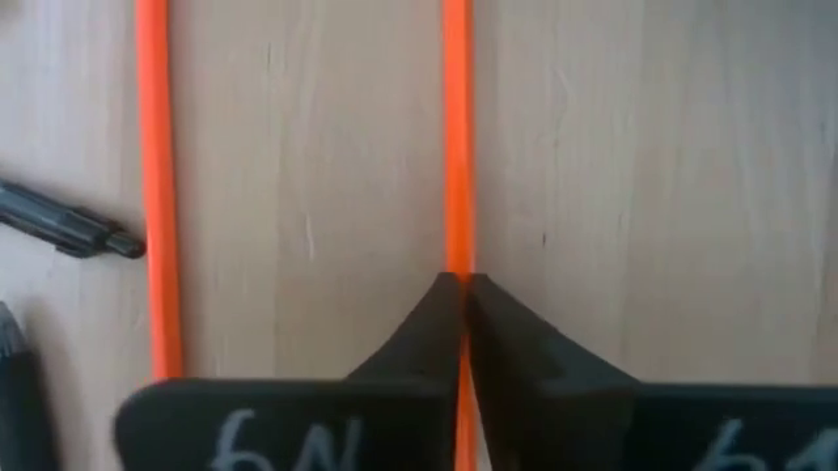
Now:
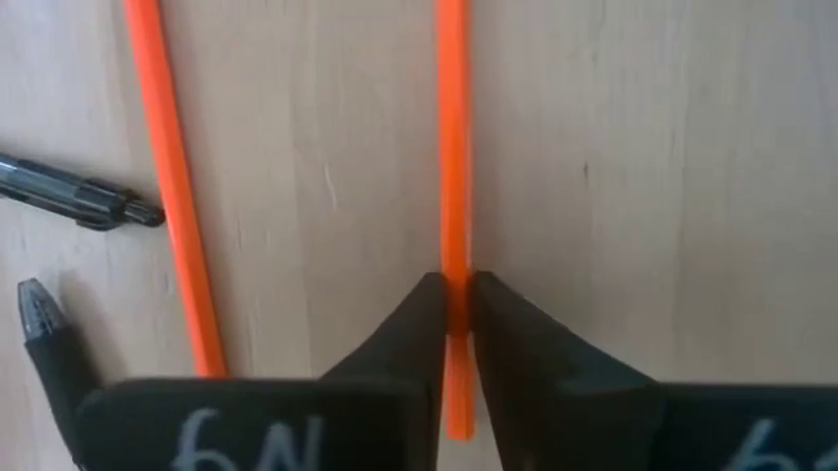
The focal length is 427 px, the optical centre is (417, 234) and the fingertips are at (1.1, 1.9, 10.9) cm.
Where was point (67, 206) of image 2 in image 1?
[49, 231]
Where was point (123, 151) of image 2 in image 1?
[113, 189]
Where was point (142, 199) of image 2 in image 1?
[126, 231]
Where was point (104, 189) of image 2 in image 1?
[89, 218]
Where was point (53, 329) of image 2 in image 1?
[11, 353]
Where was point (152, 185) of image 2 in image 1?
[137, 219]
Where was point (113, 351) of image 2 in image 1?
[70, 379]
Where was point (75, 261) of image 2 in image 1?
[46, 287]
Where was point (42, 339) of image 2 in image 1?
[1, 362]
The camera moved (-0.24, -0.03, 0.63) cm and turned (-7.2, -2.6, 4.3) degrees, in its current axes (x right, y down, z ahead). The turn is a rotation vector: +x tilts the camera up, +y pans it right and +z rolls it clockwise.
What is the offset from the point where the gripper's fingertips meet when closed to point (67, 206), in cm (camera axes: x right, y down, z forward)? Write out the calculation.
Match in image 1: (49, 231)
Lens distortion: small
Corrected for the turn = (49, 231) rotated by (7.2, 2.6, -4.3) degrees = (79, 204)
Disparity in x = 79 - 67 = 12 px
Pixels from centre = 79 - 417 = -338 px
Depth = (focal length · move right - pixels from centre · move ahead) / disparity = (427 · (-0.24) - (-338) · 0.63) / 12 = (-102.48 - (-212.94)) / 12 = 110.46 / 12 = 9.2 cm
Right of the camera = (x - centre x) · depth / focal length = (67 - 417) · 9.2 / 427 = -7.5 cm
Down from the camera = (y - centre y) · depth / focal length = (206 - 234) · 9.2 / 427 = -0.6 cm
From the fingertips = (right, down, depth) - fingertips = (-7.5, -0.6, 9.2) - (1.1, 1.9, 10.9) = (-8.6, -2.5, -1.7) cm
Between the fingers? no
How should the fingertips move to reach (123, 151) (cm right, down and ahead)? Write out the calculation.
Match in image 1: (113, 189)
Lens distortion: small
Corrected for the turn = (113, 189) rotated by (7.2, 2.6, -4.3) degrees = (132, 158)
Disparity in x = 132 - 123 = 9 px, too small to triangulate
Estimated depth ≈ 9.4 cm
Right of the camera = (x - centre x) · depth / focal length = (123 - 417) · 9.4 / 427 = -6.5 cm
Down from the camera = (y - centre y) · depth / focal length = (151 - 234) · 9.4 / 427 = -1.8 cm
From the fingertips = (right, down, depth) - fingertips = (-6.5, -1.8, 9.4) - (1.1, 1.9, 10.9) = (-7.6, -3.7, -1.5) cm
Between the fingers? no
